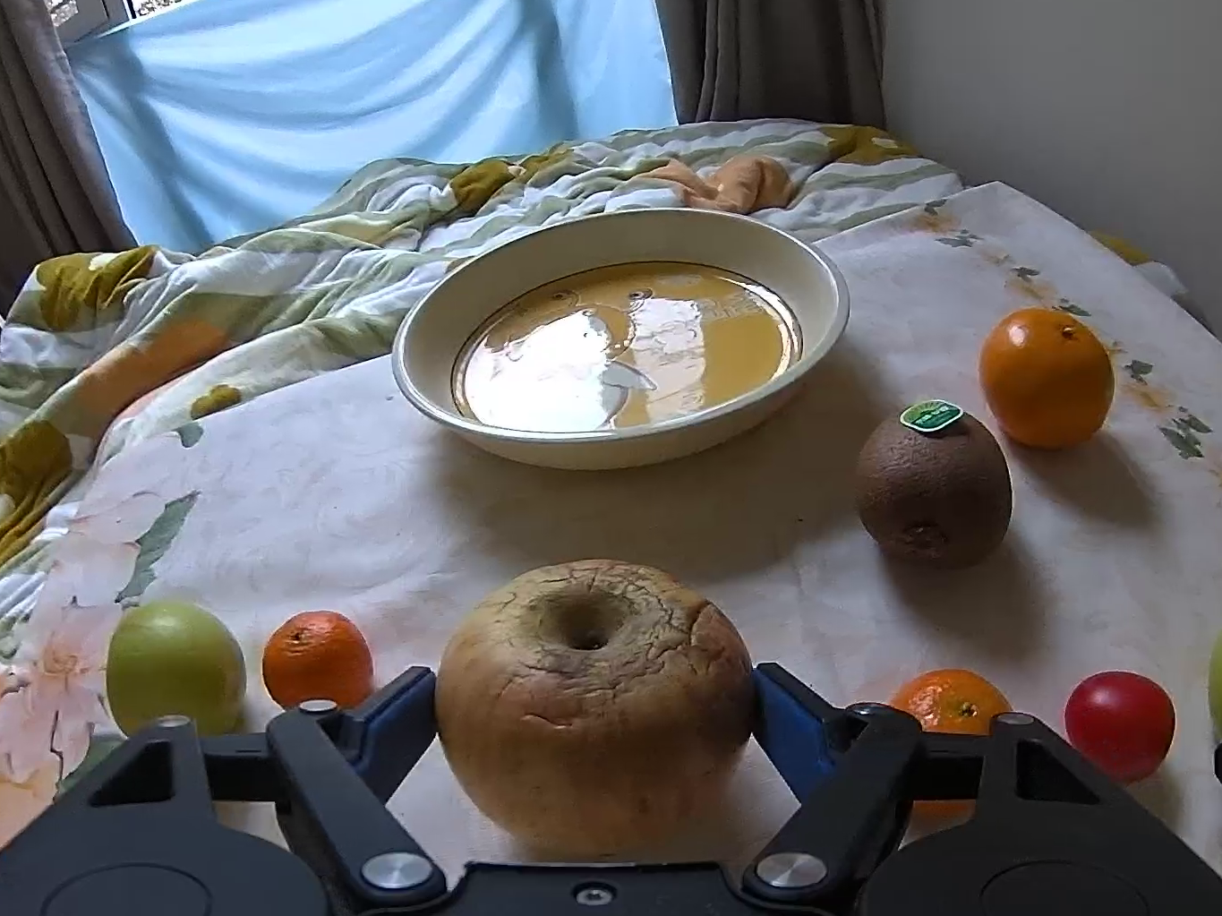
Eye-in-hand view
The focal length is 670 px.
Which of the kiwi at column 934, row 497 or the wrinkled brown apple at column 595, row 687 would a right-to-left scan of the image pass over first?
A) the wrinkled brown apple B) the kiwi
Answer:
B
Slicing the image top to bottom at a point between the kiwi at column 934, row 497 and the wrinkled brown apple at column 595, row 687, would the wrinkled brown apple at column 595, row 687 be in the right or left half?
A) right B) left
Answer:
B
